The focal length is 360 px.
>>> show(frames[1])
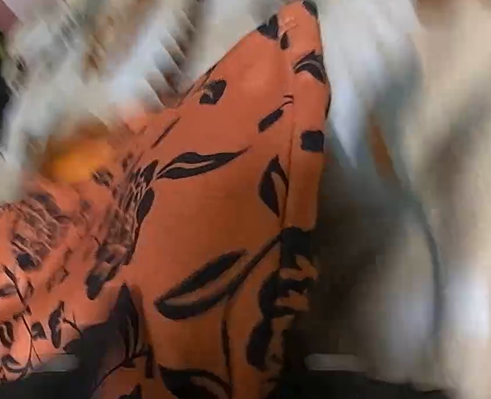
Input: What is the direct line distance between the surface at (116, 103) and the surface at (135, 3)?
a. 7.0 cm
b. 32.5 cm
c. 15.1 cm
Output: c
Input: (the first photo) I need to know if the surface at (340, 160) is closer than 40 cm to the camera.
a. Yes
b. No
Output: a
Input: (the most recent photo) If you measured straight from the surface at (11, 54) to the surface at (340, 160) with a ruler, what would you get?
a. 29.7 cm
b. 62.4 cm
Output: b
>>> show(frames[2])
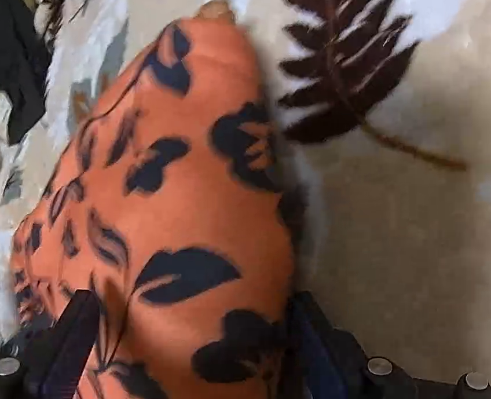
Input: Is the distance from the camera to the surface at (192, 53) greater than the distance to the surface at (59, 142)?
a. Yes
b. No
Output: b
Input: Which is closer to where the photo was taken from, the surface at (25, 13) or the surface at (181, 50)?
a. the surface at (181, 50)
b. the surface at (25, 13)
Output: a
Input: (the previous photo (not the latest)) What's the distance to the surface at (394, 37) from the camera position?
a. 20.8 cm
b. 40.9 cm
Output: a
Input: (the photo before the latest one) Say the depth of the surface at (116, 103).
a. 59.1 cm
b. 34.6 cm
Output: b
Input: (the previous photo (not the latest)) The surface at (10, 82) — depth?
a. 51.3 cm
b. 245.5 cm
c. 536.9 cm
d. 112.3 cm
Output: a
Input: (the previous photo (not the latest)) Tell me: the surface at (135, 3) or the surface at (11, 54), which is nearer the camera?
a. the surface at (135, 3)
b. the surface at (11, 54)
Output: a
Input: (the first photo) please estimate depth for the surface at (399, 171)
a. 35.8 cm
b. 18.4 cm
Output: b
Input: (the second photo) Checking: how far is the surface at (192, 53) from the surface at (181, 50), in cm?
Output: 0.6 cm
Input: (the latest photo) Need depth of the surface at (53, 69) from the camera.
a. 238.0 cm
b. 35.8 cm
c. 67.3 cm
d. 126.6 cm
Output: b
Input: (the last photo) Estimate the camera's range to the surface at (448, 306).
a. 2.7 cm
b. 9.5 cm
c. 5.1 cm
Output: b
